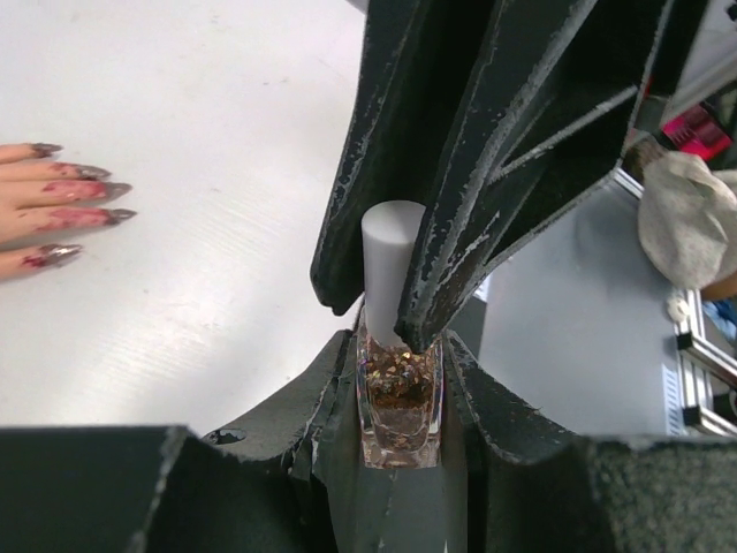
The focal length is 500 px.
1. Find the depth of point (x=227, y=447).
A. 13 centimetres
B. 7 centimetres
B. 7 centimetres
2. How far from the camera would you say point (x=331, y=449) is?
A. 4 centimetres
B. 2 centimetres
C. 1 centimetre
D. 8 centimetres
D. 8 centimetres
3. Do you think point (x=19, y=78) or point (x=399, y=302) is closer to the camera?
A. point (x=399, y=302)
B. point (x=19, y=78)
A. point (x=399, y=302)
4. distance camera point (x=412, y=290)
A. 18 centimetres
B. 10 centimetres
B. 10 centimetres
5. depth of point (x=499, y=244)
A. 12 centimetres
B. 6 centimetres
A. 12 centimetres
